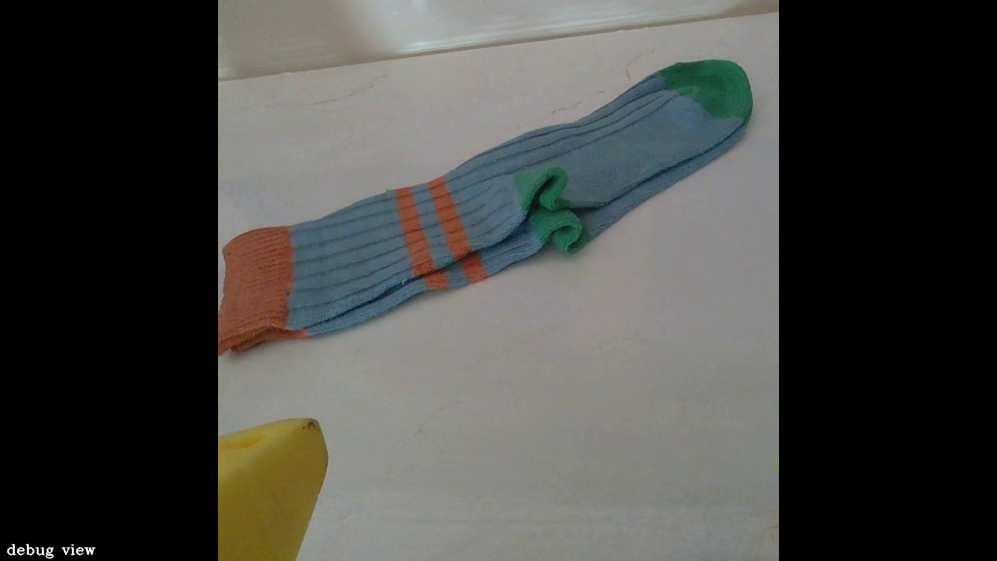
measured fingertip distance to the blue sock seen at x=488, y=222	16cm
